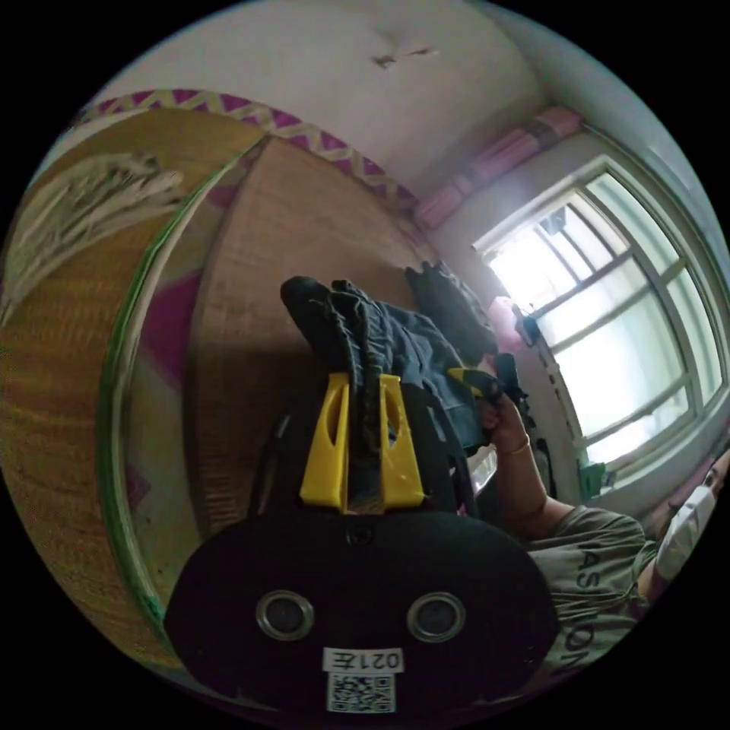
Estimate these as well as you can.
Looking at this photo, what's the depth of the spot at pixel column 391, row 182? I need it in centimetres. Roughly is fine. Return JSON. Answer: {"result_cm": 163}
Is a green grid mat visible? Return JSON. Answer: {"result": false}
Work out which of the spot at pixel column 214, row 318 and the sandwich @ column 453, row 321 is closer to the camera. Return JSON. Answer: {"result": null}
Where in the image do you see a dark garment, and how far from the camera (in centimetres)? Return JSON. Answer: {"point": [449, 300], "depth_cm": 78}
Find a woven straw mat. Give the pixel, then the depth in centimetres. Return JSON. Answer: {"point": [251, 251], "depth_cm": 36}
